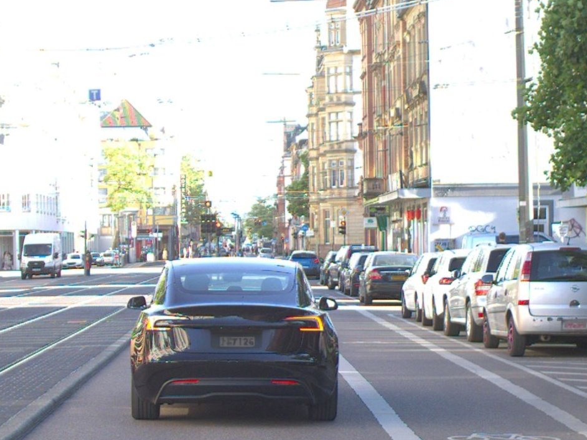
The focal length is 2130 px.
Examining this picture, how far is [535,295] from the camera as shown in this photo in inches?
1189

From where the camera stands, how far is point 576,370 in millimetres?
27619

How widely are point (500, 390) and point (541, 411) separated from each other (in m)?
3.05

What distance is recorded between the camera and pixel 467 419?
2006cm

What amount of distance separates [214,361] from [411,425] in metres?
2.43

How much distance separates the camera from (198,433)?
18412 millimetres

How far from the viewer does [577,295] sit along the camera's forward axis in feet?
98.5

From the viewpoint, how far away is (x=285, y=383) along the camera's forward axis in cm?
1778

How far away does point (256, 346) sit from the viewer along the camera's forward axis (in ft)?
58.4

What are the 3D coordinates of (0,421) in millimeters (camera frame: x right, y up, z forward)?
(-2569, -1759, 18639)

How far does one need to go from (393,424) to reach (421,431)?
2.47ft

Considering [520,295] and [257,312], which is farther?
[520,295]

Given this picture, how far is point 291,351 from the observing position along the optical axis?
1784 centimetres

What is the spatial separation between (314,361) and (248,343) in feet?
1.86

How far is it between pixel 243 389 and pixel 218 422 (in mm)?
345

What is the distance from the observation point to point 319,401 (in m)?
17.9

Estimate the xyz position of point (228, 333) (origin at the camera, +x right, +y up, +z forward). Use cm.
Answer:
(-54, -95, 1782)

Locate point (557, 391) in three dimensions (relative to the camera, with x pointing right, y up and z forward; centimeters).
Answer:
(296, -191, 2392)

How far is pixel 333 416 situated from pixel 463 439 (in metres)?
1.17
